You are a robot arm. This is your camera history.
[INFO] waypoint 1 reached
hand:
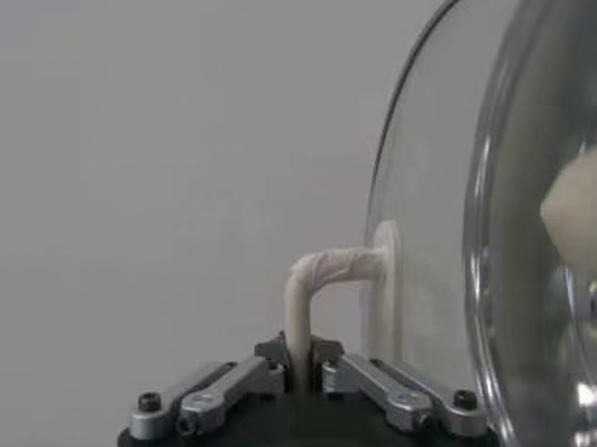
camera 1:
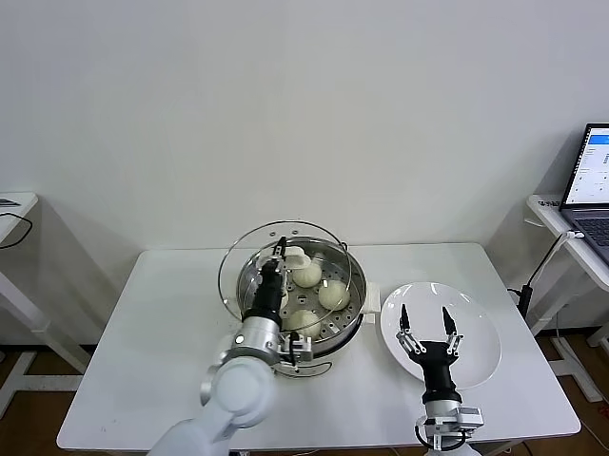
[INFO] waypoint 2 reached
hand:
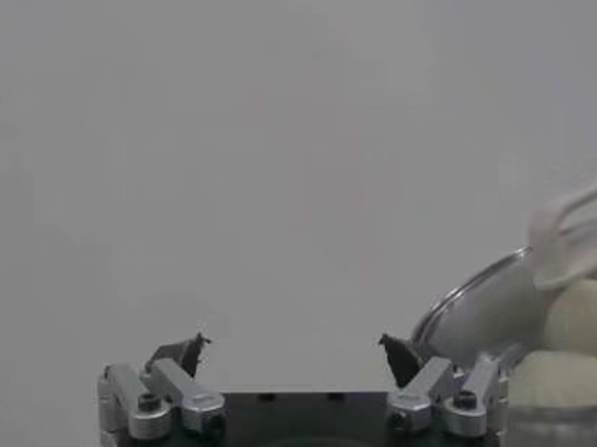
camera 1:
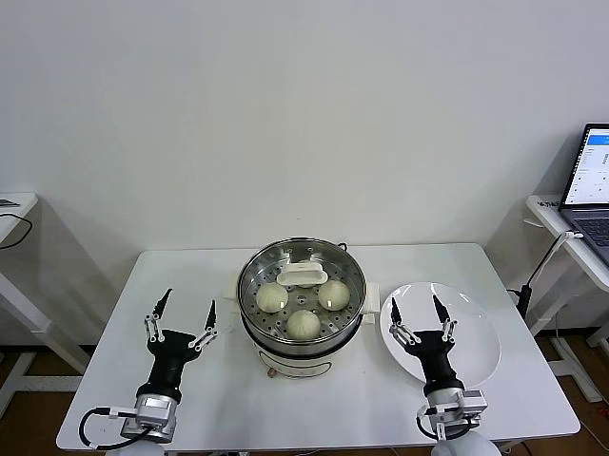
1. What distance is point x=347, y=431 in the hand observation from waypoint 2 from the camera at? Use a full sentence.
The estimated depth of point x=347, y=431 in the hand observation from waypoint 2 from the camera is 15.0 cm.
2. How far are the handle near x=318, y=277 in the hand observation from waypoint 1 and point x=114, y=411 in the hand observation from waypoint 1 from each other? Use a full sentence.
The real-world distance between the handle near x=318, y=277 in the hand observation from waypoint 1 and point x=114, y=411 in the hand observation from waypoint 1 is approximately 39.2 cm.
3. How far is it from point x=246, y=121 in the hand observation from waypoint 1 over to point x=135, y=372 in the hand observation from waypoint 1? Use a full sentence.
The 3D distance between point x=246, y=121 in the hand observation from waypoint 1 and point x=135, y=372 in the hand observation from waypoint 1 comes to 28.9 cm.
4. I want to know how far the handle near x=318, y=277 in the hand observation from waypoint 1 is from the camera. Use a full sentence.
The scene depth at the handle near x=318, y=277 in the hand observation from waypoint 1 is 20.1 cm.
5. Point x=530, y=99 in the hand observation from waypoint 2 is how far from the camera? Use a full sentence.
Measured from the camera, point x=530, y=99 in the hand observation from waypoint 2 is 60.4 cm away.
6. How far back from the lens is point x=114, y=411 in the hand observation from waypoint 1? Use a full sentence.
The depth of point x=114, y=411 in the hand observation from waypoint 1 is 48.7 cm.
